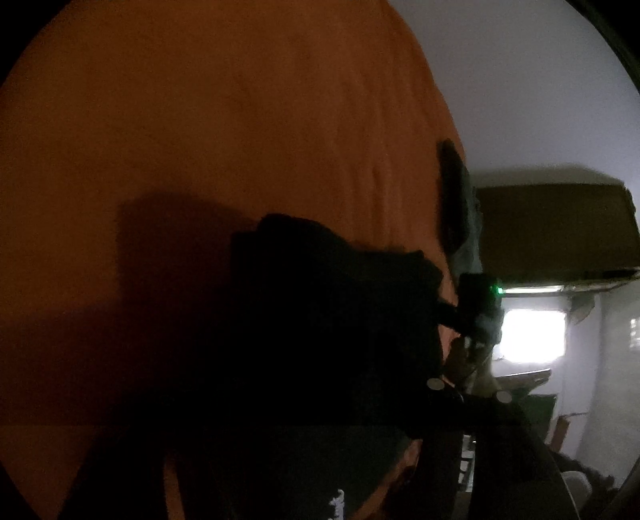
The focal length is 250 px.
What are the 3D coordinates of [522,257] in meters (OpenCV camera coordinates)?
(1.115, -0.066, 1.000)

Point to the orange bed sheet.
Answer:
(200, 119)

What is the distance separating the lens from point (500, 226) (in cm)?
111.0

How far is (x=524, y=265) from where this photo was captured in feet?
3.223

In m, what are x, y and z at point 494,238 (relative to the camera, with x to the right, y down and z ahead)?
(0.996, -0.172, 1.121)

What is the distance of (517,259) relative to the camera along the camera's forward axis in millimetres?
1014

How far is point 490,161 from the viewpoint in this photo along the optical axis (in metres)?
1.015

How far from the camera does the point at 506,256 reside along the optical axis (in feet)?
3.483

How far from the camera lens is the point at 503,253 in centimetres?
107.7

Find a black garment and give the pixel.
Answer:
[328, 312]

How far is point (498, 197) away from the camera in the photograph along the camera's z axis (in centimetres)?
114.1

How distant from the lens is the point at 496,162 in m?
1.000
